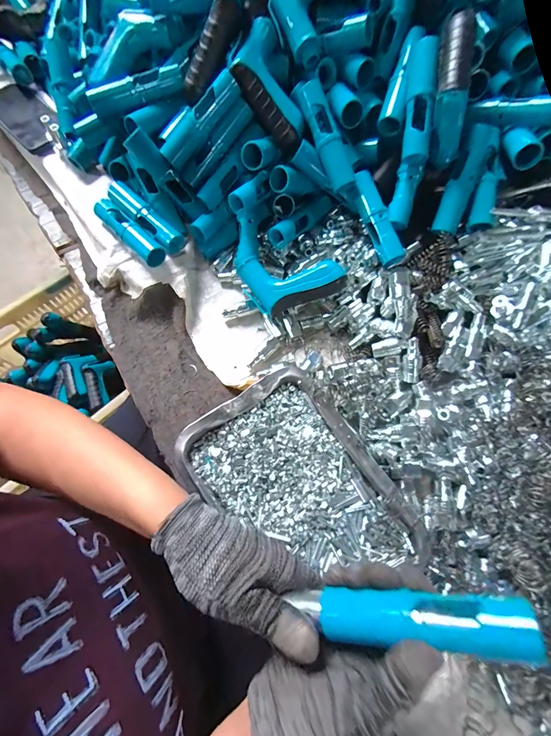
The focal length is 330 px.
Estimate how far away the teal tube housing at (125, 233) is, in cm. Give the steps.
Edges: (96, 203), (162, 263)
True size ~ 12.0 cm
Size in pixels = sqrt((162 - 96)**2 + (263 - 203)**2) = 89 px
Depth = focal length * true size / size in pixels = 330 * 12.0 / 89 = 44.5 cm
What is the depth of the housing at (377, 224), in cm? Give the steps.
Edges: (356, 173), (396, 264)
True size ~ 12.7 cm
Size in pixels = sqrt((396 - 356)**2 + (264 - 173)**2) = 99 px
Depth = focal length * true size / size in pixels = 330 * 12.7 / 99 = 42.3 cm
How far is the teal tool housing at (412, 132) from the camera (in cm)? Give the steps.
Edges: (428, 35), (402, 230)
True size ~ 23.5 cm
Size in pixels = sqrt((428 - 402)**2 + (230 - 35)**2) = 197 px
Depth = focal length * true size / size in pixels = 330 * 23.5 / 197 = 39.4 cm
